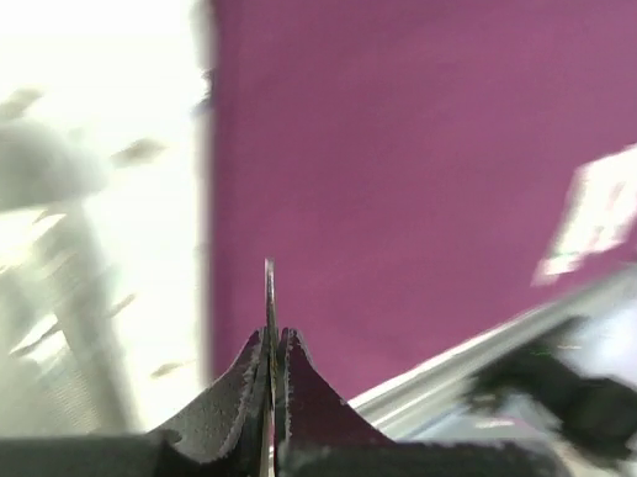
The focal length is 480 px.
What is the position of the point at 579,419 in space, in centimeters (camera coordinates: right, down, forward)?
(26.0, 18.1, 47.5)

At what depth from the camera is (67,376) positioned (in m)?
0.206

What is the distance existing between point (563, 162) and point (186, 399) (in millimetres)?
312

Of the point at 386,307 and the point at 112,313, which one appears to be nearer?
the point at 112,313

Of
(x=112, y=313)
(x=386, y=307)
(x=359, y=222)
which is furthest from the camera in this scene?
(x=386, y=307)

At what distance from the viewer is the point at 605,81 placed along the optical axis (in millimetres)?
338

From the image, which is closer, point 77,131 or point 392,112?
point 77,131

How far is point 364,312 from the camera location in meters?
0.311

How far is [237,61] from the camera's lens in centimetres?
17.5

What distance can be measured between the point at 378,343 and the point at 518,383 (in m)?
0.280

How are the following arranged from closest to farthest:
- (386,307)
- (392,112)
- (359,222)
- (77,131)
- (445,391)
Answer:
(77,131), (392,112), (359,222), (386,307), (445,391)

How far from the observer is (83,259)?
0.183 meters

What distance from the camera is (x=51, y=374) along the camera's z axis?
20.1 centimetres

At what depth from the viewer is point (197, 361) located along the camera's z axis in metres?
0.251

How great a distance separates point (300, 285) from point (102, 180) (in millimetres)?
121

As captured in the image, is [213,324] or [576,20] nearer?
[213,324]

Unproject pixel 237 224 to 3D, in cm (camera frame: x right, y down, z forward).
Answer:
(-3.6, -0.6, 21.3)

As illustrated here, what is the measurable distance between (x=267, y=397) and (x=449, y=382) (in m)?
0.421

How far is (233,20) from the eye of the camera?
0.167 meters

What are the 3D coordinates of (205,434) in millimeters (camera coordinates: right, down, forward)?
(-17, 30, 72)

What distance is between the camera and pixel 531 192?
0.359m

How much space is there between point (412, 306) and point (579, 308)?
1.172 ft

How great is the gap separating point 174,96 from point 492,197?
0.766 ft
